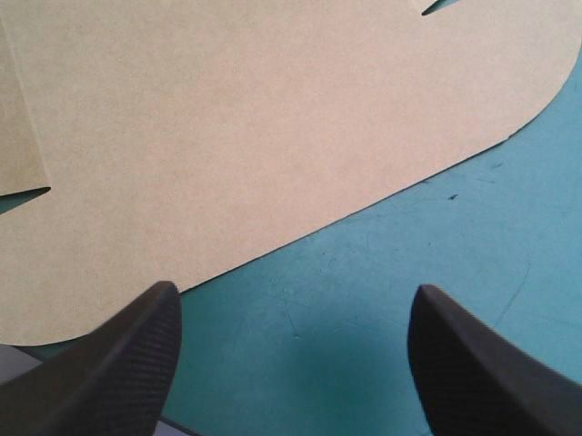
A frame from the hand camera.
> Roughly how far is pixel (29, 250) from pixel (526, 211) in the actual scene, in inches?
12.0
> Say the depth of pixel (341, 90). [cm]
29.5
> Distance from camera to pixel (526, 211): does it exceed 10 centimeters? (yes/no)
Yes.
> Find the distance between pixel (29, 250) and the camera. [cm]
28.9
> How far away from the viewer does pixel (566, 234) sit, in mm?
257
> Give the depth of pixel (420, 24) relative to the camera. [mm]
301
